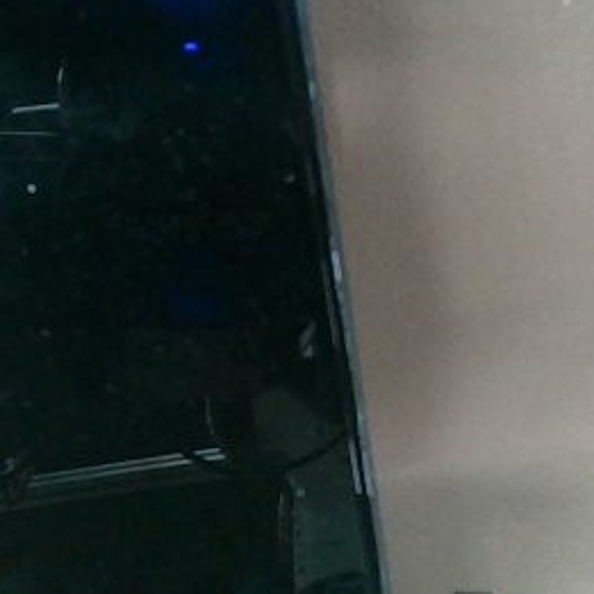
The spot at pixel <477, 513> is 0 mm above the work surface.
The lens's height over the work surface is 123 mm.
